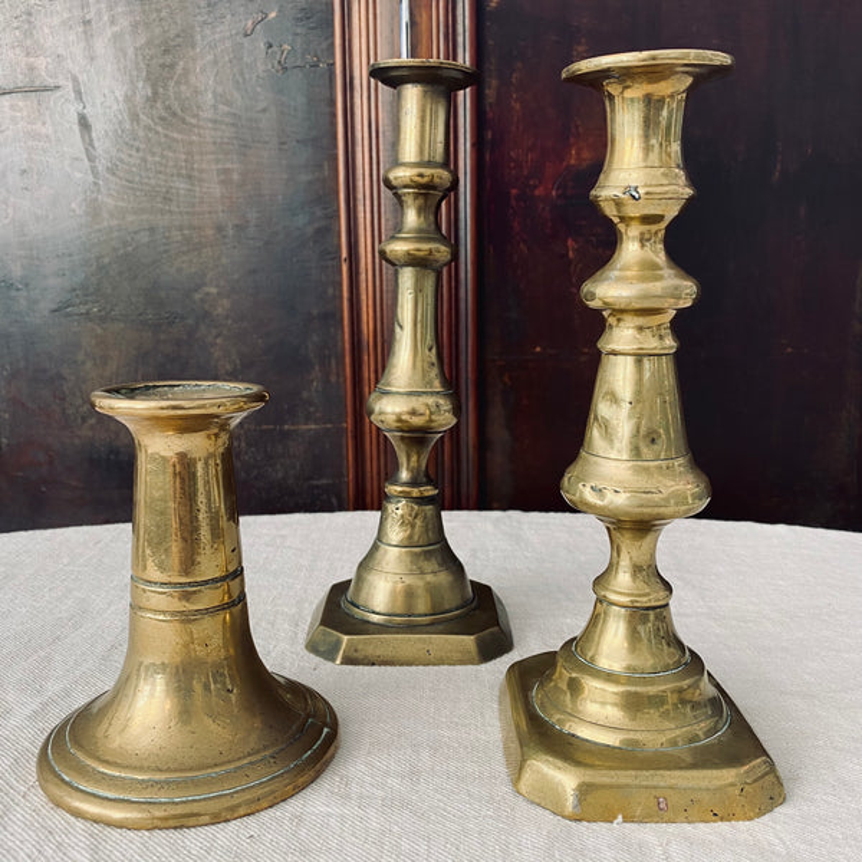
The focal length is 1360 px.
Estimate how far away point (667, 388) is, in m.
0.448
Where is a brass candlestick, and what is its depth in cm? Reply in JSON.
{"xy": [640, 482], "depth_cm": 44.4}
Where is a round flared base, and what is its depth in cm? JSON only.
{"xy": [198, 786], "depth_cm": 43.3}
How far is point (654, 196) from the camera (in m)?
0.431
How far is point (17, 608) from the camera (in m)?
0.602
